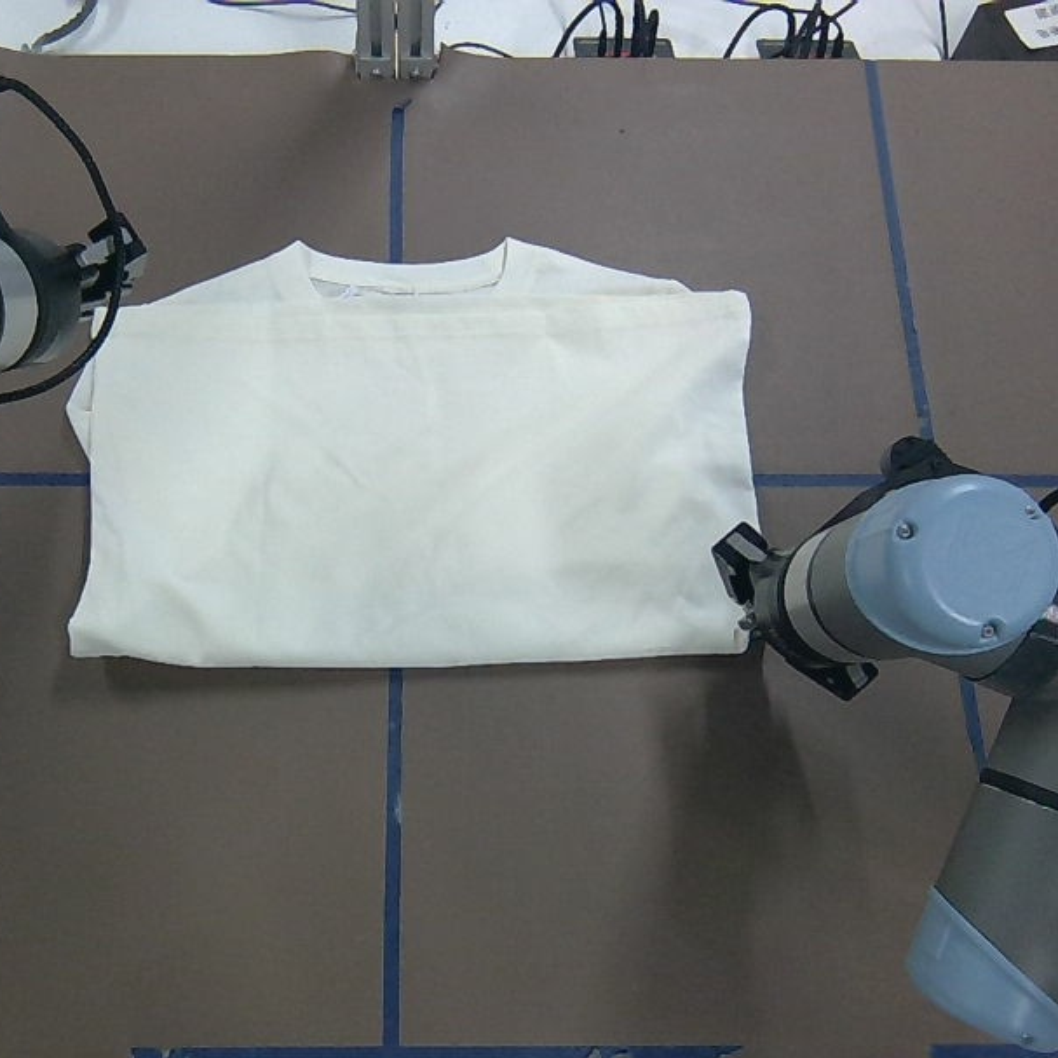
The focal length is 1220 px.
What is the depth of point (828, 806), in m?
0.818
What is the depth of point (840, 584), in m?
0.576
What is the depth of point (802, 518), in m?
0.893
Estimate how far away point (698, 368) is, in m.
0.909
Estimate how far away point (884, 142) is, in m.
1.021
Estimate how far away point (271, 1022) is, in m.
0.763
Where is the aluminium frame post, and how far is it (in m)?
(394, 39), 0.993 m
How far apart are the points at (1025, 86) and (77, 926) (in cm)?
101.5
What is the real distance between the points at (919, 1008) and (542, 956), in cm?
23.9
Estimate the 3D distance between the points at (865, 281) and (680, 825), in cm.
47.4
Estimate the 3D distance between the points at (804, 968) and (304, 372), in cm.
55.1
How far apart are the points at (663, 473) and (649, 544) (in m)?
0.061
